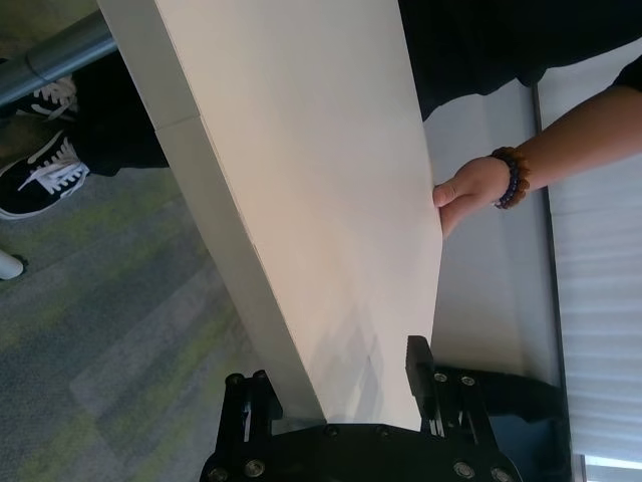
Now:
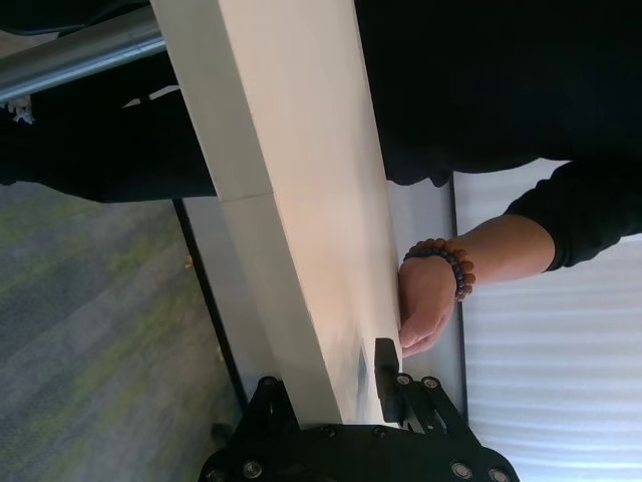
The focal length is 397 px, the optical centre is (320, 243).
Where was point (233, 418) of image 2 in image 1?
hidden
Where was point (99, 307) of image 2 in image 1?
[193, 289]
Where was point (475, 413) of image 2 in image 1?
[574, 387]
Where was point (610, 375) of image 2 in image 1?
out of view
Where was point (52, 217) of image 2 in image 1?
[147, 206]
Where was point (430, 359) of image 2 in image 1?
[520, 329]
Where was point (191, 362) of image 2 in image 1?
hidden
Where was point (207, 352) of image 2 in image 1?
hidden
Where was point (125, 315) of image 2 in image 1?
[216, 296]
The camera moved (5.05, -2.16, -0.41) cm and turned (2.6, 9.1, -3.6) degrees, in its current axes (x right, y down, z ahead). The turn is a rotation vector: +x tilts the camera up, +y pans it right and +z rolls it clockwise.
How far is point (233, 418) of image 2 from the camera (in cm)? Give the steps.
Match in image 1: hidden, so can't triangulate
Estimated depth: about 174.3 cm
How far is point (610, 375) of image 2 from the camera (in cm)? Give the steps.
Match in image 1: out of view, so can't triangulate
Estimated depth: about 135.3 cm
